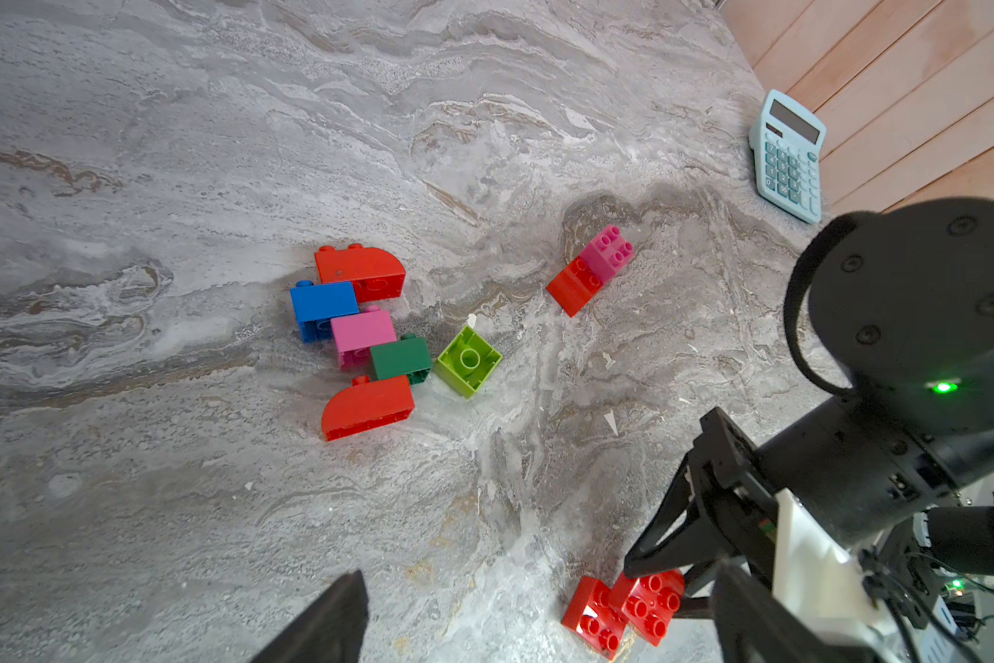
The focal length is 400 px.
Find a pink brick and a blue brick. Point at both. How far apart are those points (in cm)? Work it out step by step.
Pink brick: pixel (364, 329), depth ≈ 22.4 cm
Blue brick: pixel (322, 302), depth ≈ 21.9 cm
Gap across the image ≈ 2.5 cm
Depth gap = 22.4 - 21.9 = 0.5 cm
Straight-line distance = √(gap across the image² + depth gap²) = √(2.5² + 0.5²) = 2.5 cm
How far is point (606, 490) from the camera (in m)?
0.291
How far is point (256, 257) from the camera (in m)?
0.241
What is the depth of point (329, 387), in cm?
23.6
